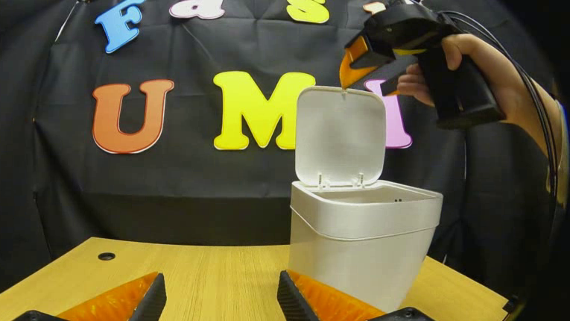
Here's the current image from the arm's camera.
The white desktop bin at (361, 255) lies at a distance from the wooden table at (212, 292) of about 13.5 inches.
The wooden table at (212, 292) is at a depth of 16.1 inches.
From where the picture was taken, the white desktop bin at (361, 255) is about 9.6 inches away.
Of the two, pixel (396, 263) and pixel (127, 51), the farther is pixel (127, 51).
Judging by eye, pixel (104, 259) is 17.0 inches from the camera.
